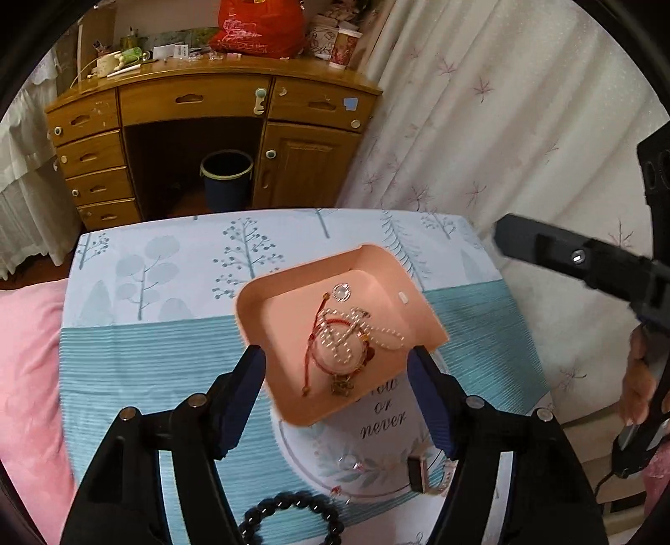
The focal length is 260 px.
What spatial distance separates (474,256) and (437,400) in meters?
0.402

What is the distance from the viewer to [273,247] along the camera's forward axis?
0.293 m

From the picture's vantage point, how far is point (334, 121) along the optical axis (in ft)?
2.384

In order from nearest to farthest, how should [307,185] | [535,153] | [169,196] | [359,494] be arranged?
[359,494], [535,153], [307,185], [169,196]

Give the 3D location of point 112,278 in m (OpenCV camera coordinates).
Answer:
(-0.245, -0.006, 0.207)

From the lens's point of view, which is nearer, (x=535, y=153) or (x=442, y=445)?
(x=442, y=445)

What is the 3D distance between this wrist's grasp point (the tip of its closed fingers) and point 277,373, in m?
0.111

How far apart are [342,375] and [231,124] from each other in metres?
1.207

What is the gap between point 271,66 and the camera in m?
0.533

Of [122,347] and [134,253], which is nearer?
[122,347]

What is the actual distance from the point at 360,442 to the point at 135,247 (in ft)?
1.054

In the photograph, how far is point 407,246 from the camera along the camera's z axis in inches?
14.22

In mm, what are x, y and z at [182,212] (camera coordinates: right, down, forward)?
(-734, -351, 1069)

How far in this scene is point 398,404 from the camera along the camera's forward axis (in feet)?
0.782

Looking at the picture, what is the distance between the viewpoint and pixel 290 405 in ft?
0.666

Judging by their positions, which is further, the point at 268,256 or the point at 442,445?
the point at 268,256

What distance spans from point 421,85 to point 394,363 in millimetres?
689

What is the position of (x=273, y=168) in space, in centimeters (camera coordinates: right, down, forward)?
(-21.5, -41.6, 84.4)

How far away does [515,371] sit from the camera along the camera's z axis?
306 mm

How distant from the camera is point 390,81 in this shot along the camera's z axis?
0.624 meters

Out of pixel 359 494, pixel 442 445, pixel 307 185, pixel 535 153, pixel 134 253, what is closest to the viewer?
pixel 442 445

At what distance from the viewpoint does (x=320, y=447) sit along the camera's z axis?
0.197 metres

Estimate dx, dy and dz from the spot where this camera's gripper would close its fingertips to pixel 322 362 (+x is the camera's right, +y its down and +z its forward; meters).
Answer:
(-0.010, 0.039, 0.107)

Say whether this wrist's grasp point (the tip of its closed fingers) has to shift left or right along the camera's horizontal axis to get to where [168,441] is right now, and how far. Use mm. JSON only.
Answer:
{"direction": "left", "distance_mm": 52}

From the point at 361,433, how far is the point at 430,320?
13.2cm

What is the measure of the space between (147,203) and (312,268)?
3.429 ft

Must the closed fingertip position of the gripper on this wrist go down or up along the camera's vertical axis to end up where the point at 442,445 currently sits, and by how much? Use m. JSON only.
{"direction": "down", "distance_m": 0.019}
